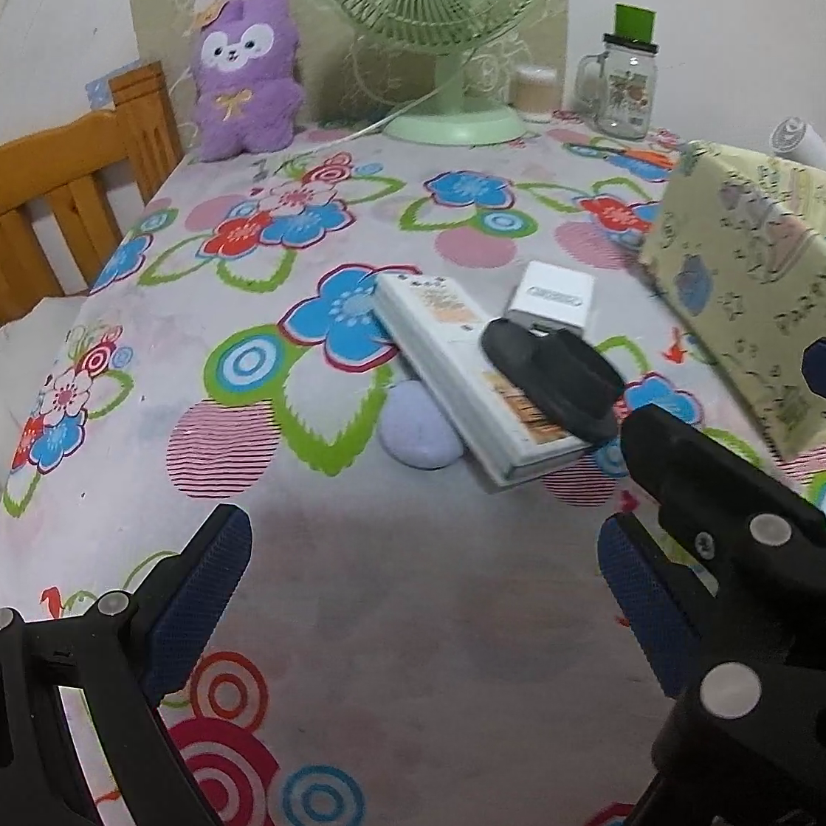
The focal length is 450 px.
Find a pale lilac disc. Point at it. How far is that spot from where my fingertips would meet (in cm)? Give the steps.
Where the fingertips would meet: pixel (420, 502), depth ≈ 13.1 cm
Pale lilac disc: pixel (419, 424), depth ≈ 18.3 cm
Forward = object depth - fingertip depth = 18.3 - 13.1 = 5.2 cm
Right of the fingertips ≈ -0.1 cm
Down from the fingertips ≈ -1.8 cm
Distance = sqrt(forward^2 + right^2 + down^2) = sqrt(5.2^2 + (-0.1)^2 + (-1.8)^2) = 5.5 cm
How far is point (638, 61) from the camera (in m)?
0.407
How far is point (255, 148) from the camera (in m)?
0.451
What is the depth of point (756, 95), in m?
0.548
